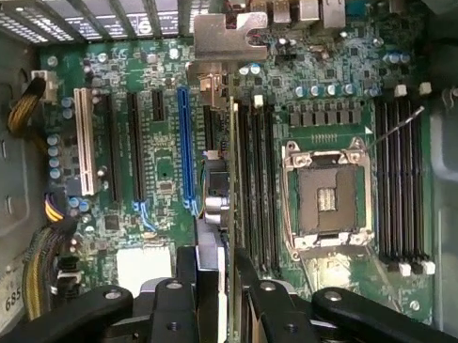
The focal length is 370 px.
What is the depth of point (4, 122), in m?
0.254
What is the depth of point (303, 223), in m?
0.310
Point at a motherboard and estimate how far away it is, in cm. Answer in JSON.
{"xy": [332, 203], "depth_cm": 31.1}
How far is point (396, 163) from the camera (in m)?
0.308
